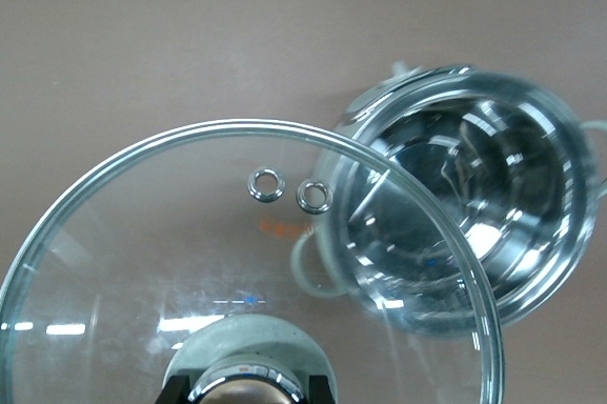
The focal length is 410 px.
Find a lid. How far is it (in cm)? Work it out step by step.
Position in the image: (178, 269)
Edge pixels: (3, 285), (491, 297)
Apparent size = sqrt((491 - 3)^2 + (297 - 285)^2) = 488 px
Real size ≈ 23.6 cm
Depth = focal length * real size / apparent size = 410 * 23.6 / 488 = 19.8 cm
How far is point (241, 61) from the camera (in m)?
0.448
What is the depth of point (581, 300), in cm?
51.7
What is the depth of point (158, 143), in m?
0.193
